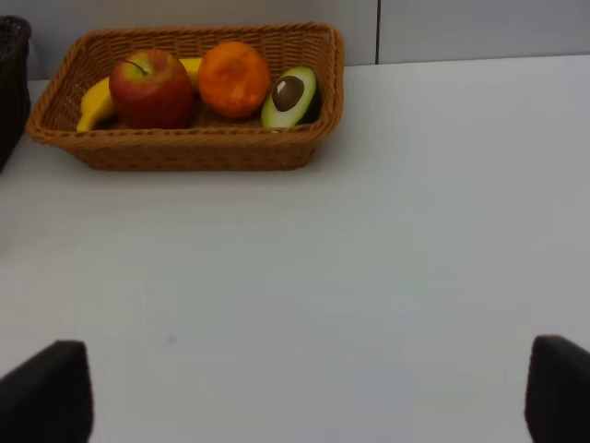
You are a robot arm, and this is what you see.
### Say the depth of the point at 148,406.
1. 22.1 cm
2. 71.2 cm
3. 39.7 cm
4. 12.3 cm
3

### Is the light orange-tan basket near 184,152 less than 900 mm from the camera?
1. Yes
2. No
1

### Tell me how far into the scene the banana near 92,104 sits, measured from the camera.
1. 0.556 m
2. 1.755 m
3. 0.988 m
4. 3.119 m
1

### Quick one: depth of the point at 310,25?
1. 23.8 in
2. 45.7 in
1

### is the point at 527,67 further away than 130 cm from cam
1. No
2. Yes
1

